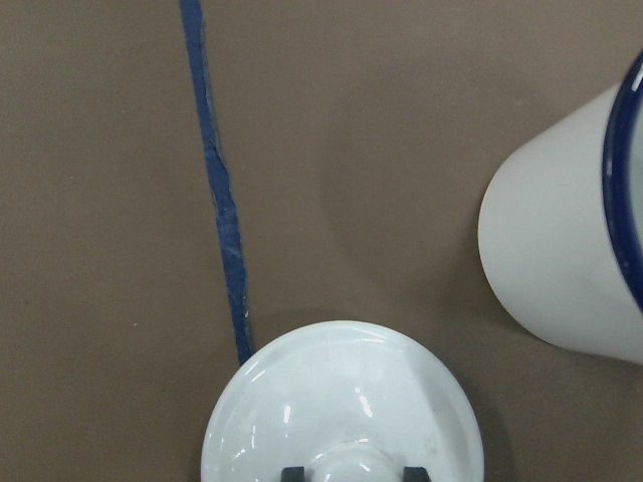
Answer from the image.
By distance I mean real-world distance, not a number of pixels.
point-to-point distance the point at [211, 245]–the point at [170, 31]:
100 millimetres
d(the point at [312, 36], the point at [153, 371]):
165 millimetres
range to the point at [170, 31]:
211 millimetres
